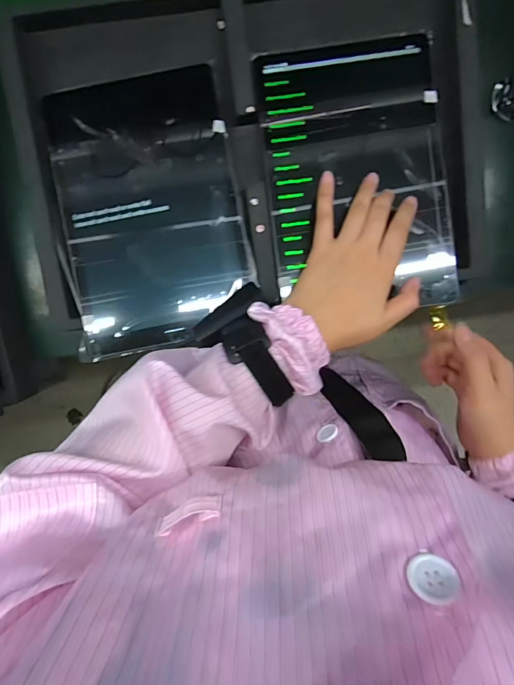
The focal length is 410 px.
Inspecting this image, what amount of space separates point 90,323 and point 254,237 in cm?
17.8

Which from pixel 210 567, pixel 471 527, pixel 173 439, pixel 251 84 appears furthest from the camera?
pixel 251 84

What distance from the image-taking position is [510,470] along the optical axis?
0.341 meters

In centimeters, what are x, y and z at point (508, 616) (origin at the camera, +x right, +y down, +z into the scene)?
(9.6, 10.4, 15.8)

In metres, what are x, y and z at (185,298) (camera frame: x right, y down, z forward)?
(-0.070, -0.044, 0.396)

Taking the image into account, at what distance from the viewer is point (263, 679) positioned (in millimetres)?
136

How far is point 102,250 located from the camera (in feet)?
1.273

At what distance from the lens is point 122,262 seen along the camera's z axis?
1.282 ft

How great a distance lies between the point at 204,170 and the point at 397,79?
205mm

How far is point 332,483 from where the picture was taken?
20.4cm

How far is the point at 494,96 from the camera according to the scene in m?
0.480

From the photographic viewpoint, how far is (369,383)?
0.453m

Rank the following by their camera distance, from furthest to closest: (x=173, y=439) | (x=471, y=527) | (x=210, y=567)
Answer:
(x=173, y=439), (x=471, y=527), (x=210, y=567)

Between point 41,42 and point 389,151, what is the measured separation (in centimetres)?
36.3

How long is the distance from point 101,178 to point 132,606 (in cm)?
35.4

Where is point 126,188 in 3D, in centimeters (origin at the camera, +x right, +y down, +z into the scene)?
(-12.5, -14.7, 38.4)

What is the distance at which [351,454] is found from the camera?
32.0cm

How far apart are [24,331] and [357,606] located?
49.0cm

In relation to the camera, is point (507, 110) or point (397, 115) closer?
point (397, 115)

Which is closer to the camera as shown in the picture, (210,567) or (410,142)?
(210,567)

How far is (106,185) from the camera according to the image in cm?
38.4

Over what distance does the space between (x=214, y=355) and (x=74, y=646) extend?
0.623ft
